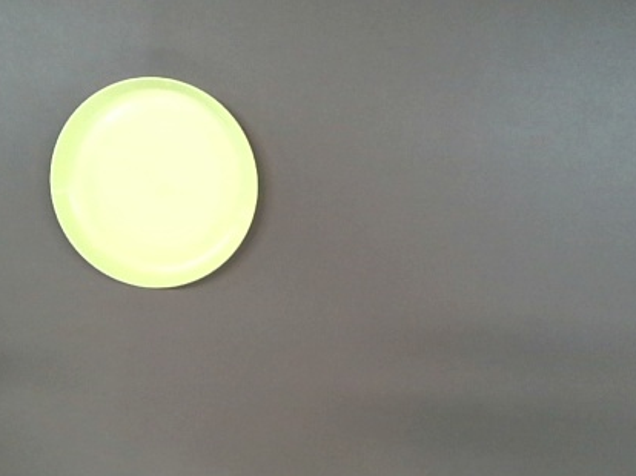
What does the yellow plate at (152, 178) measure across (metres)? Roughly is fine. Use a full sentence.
The width across the yellow plate at (152, 178) works out to 0.18 m.
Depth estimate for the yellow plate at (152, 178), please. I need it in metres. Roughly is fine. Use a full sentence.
The yellow plate at (152, 178) is at a depth of 0.54 m.
